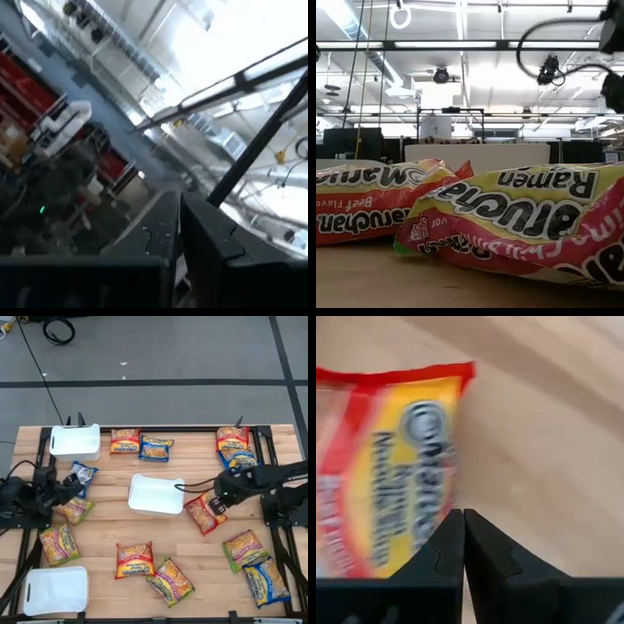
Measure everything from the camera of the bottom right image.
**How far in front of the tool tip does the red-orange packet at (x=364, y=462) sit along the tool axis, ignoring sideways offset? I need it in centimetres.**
5.6 centimetres from the fingertips.

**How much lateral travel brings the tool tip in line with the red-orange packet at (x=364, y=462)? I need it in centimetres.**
It's 5.3 centimetres to the left.

